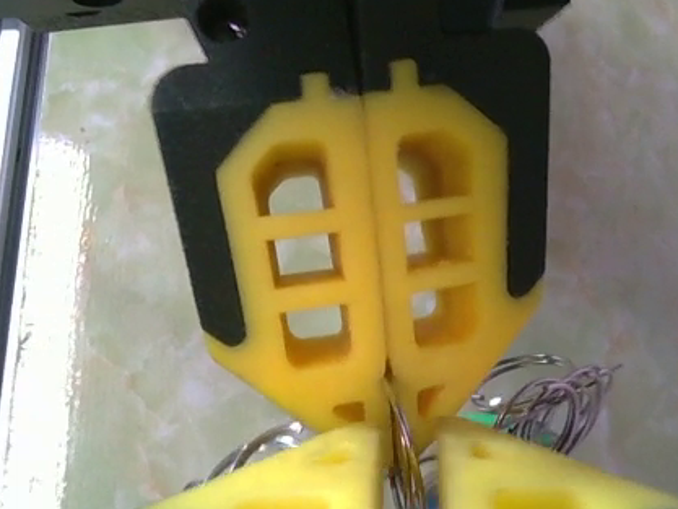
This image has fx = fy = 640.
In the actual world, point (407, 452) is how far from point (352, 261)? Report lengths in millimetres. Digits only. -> 33
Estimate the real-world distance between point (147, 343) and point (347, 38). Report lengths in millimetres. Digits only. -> 227
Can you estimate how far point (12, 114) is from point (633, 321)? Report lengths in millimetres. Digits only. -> 312
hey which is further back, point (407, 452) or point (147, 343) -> point (147, 343)
